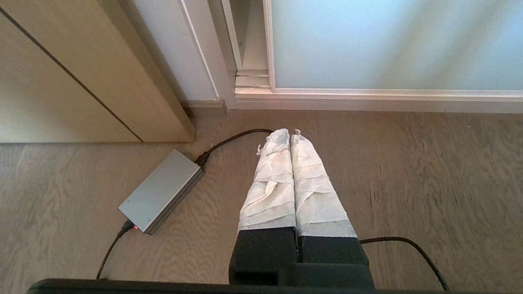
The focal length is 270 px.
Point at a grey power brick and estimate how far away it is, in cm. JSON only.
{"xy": [161, 190], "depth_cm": 70.5}
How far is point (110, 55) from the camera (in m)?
0.47
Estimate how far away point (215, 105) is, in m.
0.80
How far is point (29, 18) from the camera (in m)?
0.40
